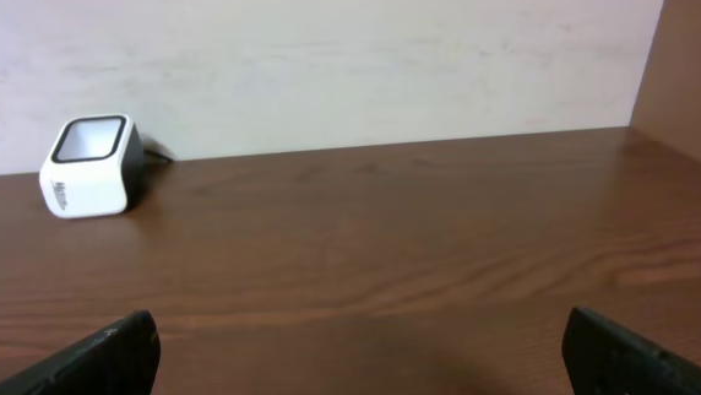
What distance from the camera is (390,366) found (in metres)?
0.277

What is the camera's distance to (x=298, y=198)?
489mm

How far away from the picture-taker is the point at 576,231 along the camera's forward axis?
408mm

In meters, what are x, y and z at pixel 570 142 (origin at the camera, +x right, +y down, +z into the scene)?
(0.337, -0.084, 0.602)

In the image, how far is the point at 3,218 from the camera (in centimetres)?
47.5

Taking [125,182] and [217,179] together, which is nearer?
[125,182]

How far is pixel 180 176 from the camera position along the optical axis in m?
0.553

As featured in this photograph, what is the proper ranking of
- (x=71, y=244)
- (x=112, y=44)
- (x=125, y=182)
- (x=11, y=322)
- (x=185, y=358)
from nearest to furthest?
(x=185, y=358)
(x=11, y=322)
(x=71, y=244)
(x=125, y=182)
(x=112, y=44)

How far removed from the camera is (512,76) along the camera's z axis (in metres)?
0.583

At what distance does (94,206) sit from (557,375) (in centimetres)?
48.9

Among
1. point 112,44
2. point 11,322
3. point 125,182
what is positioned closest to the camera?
point 11,322

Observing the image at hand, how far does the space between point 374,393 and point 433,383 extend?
0.040 metres

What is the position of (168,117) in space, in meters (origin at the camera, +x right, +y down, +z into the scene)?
(-0.257, -0.114, 0.565)

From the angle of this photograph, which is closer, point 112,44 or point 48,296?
point 48,296

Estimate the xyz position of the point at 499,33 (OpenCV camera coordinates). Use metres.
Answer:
(0.208, -0.228, 0.551)

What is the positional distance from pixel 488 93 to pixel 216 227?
429mm

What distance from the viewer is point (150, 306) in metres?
0.340

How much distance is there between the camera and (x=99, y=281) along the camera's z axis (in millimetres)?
370

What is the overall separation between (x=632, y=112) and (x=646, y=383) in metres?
0.707

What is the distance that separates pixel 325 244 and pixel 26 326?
10.20 inches

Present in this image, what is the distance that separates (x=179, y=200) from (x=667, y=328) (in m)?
0.504

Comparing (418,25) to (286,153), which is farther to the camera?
(286,153)

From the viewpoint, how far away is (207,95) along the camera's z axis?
21.84 inches
